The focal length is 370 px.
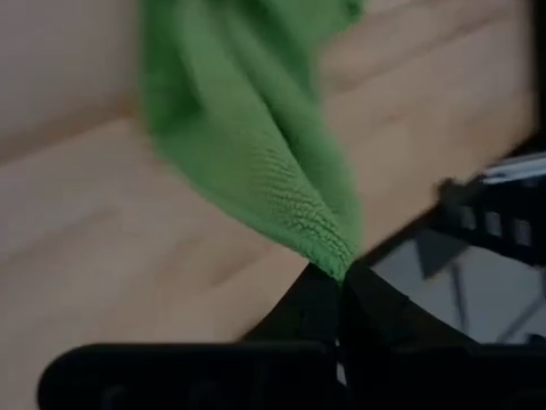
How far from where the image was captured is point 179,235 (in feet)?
0.898

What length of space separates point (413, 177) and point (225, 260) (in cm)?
20.7

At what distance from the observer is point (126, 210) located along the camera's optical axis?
9.98 inches

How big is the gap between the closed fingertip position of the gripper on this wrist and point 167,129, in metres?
0.177

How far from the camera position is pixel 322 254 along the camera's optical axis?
0.099 metres

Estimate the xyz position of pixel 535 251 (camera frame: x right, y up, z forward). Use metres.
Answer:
(0.384, -0.067, 0.506)

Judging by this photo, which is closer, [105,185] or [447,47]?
[105,185]

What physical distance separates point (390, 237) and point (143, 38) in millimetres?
281

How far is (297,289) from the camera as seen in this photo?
78mm

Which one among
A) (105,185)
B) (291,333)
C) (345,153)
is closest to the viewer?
(291,333)

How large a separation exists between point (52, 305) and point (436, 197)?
0.358m

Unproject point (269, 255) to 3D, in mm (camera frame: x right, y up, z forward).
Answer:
(-3, -43, 313)

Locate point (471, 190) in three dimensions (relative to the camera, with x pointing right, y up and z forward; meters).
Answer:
(0.231, 0.017, 0.410)

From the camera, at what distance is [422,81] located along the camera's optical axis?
34.1cm

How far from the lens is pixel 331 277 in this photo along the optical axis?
0.085 meters

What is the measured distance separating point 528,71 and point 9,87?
1.640 ft

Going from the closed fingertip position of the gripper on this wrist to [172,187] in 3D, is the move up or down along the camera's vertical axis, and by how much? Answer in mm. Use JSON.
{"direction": "up", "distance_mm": 32}

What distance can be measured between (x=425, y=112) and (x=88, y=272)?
0.321m

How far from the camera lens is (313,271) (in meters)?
0.089

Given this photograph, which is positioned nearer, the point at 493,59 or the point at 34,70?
the point at 34,70

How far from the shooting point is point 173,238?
27.3 centimetres

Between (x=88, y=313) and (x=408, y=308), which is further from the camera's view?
(x=88, y=313)

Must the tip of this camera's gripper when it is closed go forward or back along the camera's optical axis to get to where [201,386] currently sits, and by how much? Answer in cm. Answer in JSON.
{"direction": "back", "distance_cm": 7.2}

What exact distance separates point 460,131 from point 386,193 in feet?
0.383

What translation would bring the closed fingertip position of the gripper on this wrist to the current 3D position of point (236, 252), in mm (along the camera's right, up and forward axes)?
(-48, -18, 190)

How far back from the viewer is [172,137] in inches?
9.68

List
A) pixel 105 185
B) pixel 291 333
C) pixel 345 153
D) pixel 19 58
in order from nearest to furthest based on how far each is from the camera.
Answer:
pixel 291 333, pixel 19 58, pixel 105 185, pixel 345 153
